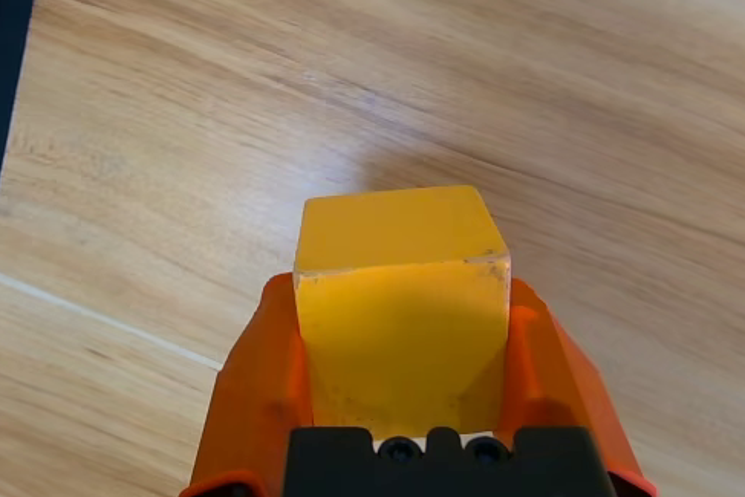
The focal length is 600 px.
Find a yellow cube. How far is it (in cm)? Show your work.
Position in the image: (403, 269)
Endpoints: (299, 320), (508, 306)
Size in pixels = sqrt((508 - 299)^2 + (320 - 306)^2) = 209 px
Physical size: about 4.0 cm
Distance from the camera = focal length * physical size / size in pixels = 600 * 4.0 / 209 = 11.5 cm
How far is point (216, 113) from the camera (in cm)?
18.2
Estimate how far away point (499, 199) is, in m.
0.18
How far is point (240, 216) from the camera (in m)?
0.19
